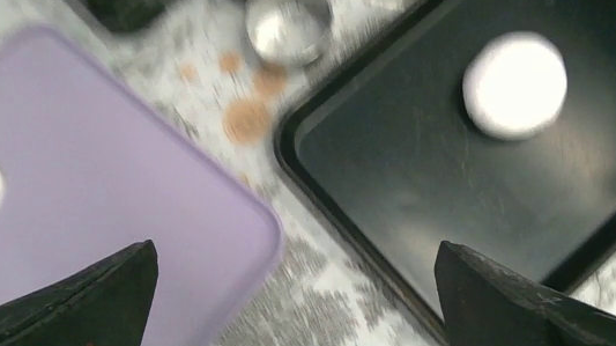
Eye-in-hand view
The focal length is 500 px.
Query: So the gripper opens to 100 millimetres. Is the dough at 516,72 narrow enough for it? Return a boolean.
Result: true
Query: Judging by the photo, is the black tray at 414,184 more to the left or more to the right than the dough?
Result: left
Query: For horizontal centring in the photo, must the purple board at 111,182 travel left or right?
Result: right
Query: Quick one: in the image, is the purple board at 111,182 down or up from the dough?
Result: down
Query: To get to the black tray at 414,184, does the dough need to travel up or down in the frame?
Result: down
